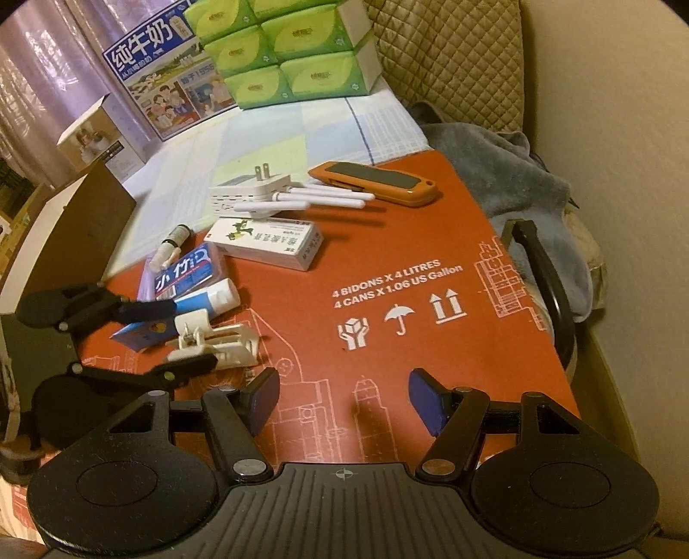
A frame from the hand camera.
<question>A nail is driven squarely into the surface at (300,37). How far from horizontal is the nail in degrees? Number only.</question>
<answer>2</answer>
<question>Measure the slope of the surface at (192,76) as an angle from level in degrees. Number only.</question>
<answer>89</answer>
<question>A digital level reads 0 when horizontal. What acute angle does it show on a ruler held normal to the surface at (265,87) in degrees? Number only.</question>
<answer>2</answer>
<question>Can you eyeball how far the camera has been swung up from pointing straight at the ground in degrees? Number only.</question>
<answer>36</answer>
